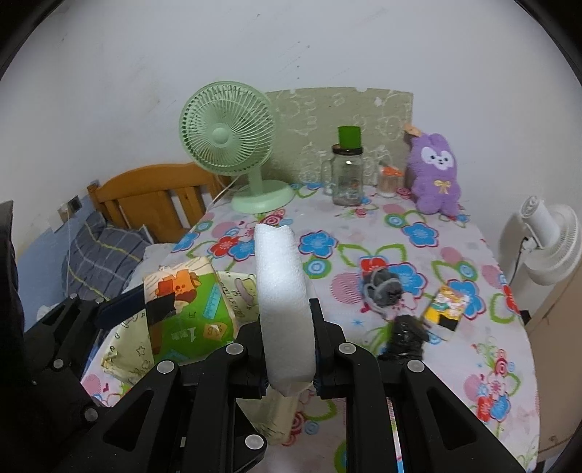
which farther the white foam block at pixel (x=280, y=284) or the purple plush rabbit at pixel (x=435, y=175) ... The purple plush rabbit
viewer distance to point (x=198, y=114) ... 36.2 centimetres
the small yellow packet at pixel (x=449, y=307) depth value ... 24.0 centimetres
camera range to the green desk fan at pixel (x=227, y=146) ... 40.1 centimetres
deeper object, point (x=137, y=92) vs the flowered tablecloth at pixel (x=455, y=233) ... Point (x=137, y=92)
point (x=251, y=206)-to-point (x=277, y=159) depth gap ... 9.0 centimetres
